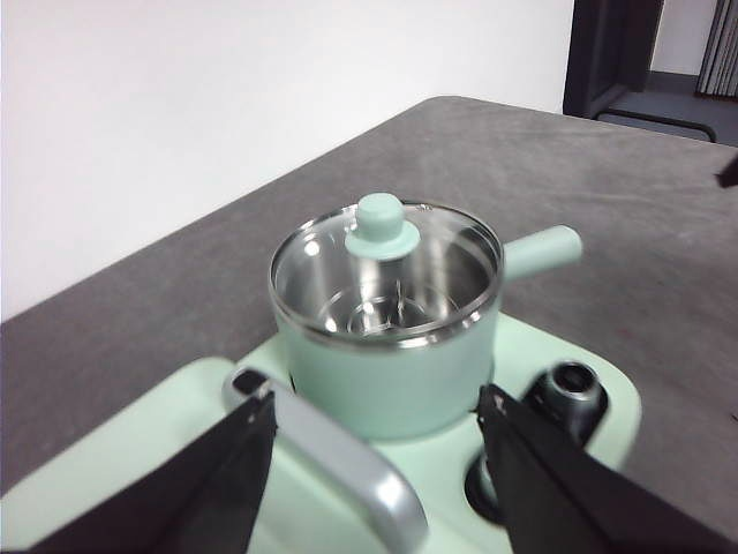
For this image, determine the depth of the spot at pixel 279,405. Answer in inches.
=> 11.3 in
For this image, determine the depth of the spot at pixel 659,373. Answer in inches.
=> 17.5 in
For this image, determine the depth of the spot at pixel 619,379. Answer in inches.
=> 14.6 in
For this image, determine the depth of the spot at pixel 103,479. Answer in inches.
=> 12.0 in
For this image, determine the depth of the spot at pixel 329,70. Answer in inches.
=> 31.8 in
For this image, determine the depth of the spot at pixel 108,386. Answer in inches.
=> 18.8 in
